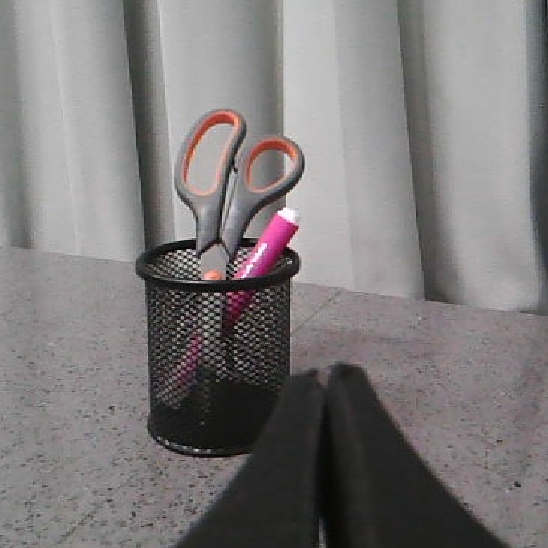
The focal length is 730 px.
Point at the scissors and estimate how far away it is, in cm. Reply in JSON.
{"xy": [222, 225], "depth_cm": 44.4}
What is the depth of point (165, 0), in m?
0.65
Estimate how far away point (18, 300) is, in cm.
61.9
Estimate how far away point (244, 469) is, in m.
0.08
